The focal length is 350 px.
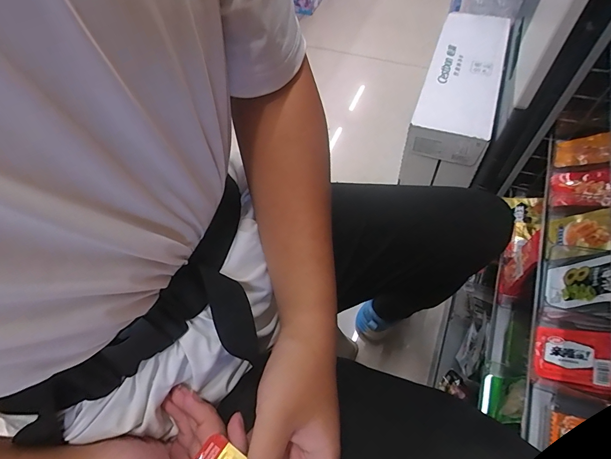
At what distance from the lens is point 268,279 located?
32.7cm

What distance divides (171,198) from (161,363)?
132 millimetres

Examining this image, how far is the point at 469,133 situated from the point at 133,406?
833 millimetres

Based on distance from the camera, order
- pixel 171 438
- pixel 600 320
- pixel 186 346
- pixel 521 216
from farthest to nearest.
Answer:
1. pixel 521 216
2. pixel 600 320
3. pixel 171 438
4. pixel 186 346

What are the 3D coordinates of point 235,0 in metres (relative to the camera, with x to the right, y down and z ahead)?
(-0.046, -0.150, 0.230)

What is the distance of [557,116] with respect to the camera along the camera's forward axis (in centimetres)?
64.7

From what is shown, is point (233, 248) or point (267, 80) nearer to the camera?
point (267, 80)

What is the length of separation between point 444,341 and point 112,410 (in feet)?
2.571

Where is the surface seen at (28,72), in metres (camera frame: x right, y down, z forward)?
(-0.113, -0.064, 0.144)

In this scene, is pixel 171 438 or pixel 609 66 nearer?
pixel 171 438

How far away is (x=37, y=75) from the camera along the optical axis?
0.146 metres

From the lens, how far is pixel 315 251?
0.292m

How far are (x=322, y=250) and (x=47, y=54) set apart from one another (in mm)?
214

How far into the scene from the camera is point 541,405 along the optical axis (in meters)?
0.449

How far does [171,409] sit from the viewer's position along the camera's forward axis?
0.955 feet

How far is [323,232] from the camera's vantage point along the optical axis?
0.301 m

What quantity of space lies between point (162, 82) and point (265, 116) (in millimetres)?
120

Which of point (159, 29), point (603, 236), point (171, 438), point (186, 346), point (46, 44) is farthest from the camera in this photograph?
point (603, 236)

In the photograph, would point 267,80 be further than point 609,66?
No

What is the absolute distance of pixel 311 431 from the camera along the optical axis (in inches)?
9.68

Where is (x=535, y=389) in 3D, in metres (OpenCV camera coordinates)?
(0.300, 0.208, 0.457)

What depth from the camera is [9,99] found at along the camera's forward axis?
142mm

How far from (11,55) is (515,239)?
0.790 meters
